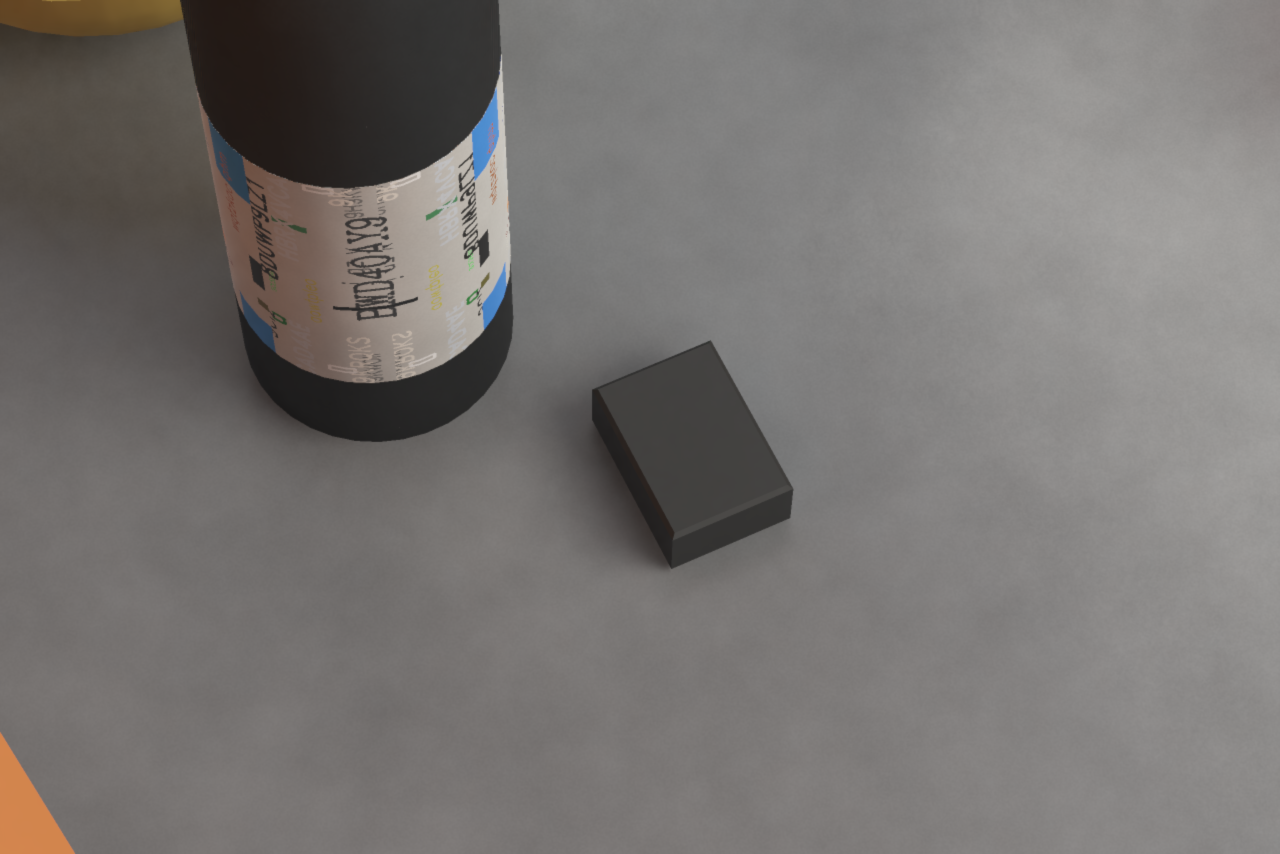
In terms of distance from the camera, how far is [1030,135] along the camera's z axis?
1180mm

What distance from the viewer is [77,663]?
3.566 ft

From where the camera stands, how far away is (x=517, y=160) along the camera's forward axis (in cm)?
117.3

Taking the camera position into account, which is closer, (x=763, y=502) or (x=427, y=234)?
(x=427, y=234)

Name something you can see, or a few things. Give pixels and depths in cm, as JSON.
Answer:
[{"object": "block", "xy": [691, 454], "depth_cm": 109.6}]

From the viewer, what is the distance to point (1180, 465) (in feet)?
3.68

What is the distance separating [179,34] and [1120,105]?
320 millimetres

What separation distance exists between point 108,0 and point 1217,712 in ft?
1.36

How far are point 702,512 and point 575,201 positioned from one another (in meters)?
0.14

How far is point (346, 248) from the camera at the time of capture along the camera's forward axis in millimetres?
1016

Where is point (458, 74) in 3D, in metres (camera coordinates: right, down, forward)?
(-0.050, -0.097, 0.964)

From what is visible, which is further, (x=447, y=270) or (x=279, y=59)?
(x=447, y=270)

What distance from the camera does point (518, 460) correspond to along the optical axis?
3.678 feet

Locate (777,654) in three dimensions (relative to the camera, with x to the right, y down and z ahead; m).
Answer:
(0.043, 0.071, 1.090)

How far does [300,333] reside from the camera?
1.07 meters

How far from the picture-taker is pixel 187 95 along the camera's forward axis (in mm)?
1184

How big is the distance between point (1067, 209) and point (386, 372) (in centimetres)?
24.2
